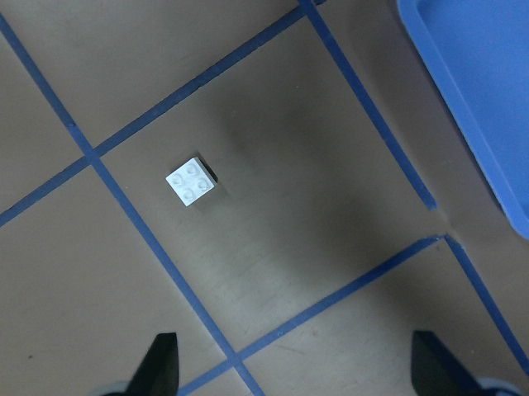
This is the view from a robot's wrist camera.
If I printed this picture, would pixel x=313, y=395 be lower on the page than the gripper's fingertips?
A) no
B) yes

B) yes

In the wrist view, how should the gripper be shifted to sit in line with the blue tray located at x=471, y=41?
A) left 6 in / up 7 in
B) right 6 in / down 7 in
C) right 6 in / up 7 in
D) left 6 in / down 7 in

C) right 6 in / up 7 in

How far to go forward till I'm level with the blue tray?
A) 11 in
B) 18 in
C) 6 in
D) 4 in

C) 6 in

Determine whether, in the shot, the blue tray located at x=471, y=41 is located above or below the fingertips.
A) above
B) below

A) above

